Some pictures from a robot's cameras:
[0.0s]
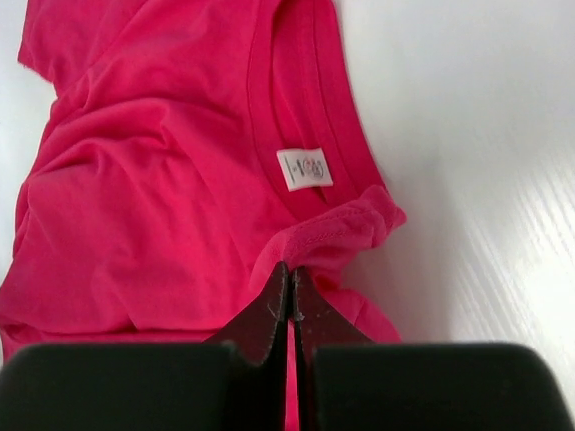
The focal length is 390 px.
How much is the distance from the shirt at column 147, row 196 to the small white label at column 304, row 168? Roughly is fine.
135 millimeters
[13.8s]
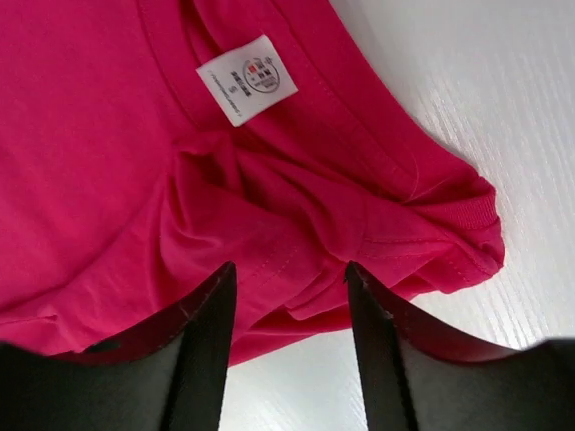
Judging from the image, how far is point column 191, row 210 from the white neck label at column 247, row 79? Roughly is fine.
61 millimeters
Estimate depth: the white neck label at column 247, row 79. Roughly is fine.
153 millimeters
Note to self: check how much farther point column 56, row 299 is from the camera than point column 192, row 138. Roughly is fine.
53 millimeters
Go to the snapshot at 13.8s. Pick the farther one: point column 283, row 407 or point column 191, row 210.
point column 283, row 407
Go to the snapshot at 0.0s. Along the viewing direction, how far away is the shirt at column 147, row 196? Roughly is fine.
309 millimeters
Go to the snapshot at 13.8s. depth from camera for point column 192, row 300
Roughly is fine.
107 millimeters
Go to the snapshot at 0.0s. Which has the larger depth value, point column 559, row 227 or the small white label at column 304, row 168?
the small white label at column 304, row 168
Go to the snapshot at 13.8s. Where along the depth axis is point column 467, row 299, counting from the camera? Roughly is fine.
184 millimeters
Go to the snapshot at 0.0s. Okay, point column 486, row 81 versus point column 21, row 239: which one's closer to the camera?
point column 486, row 81
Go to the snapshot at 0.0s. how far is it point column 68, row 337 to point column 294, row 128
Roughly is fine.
286 millimeters
